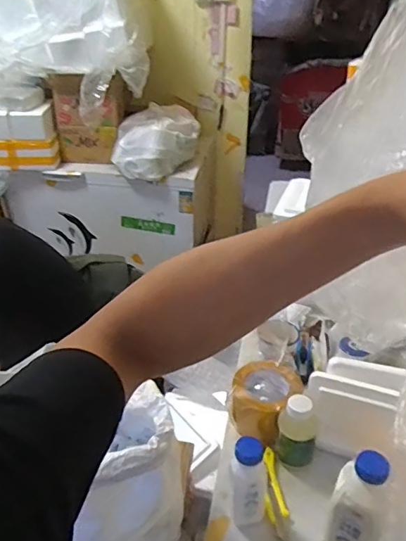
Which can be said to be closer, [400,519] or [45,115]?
[400,519]

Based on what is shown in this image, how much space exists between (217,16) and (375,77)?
7.086 feet

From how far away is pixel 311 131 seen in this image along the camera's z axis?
54.7 centimetres

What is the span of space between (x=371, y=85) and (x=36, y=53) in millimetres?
1953

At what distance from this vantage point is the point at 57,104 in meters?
2.15

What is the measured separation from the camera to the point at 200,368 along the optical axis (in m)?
1.52

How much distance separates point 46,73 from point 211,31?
873 mm

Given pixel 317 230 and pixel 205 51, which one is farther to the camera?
pixel 205 51

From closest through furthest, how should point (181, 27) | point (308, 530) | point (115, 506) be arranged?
point (115, 506), point (308, 530), point (181, 27)

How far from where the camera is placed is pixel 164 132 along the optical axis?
6.942 feet

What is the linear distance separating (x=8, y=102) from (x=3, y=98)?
0.03 m

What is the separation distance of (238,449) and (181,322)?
408 mm

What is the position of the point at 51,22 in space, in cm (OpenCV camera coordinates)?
(-61.4, -100.9, 197.2)

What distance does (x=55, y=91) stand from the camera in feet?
6.92

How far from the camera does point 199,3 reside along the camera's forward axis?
234.2 cm

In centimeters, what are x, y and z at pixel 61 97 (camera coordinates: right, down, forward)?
(-61.4, -75.2, 211.7)

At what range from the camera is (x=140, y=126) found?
2149 mm

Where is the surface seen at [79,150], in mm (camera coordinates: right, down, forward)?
(-556, -538, 2201)

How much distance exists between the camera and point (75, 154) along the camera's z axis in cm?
219.9

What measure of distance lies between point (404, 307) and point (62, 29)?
1.94 meters

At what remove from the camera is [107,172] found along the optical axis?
7.175 ft

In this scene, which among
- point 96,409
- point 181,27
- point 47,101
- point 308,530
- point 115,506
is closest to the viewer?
point 96,409

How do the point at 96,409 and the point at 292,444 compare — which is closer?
the point at 96,409
